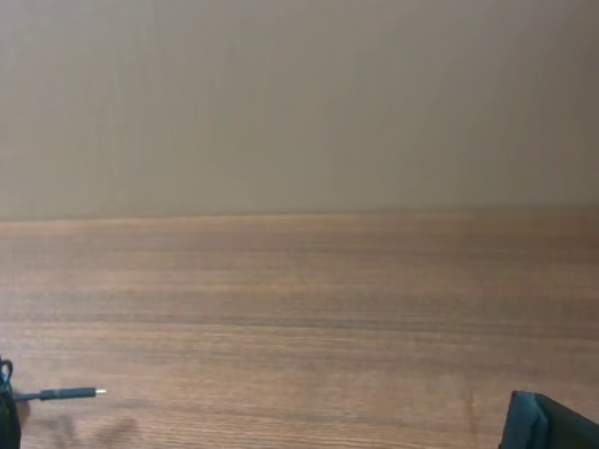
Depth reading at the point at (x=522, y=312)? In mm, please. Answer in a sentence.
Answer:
By my estimate, the point at (x=522, y=312) is 425 mm from the camera.
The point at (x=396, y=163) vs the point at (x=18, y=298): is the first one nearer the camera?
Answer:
No
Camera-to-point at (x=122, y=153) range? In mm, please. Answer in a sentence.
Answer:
The range from the camera to the point at (x=122, y=153) is 631 mm.
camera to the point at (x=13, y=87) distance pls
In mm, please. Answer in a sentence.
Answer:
The estimated depth of the point at (x=13, y=87) from the camera is 606 mm.
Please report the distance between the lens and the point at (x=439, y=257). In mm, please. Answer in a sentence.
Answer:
Relative to the camera, the point at (x=439, y=257) sits at a depth of 514 mm.
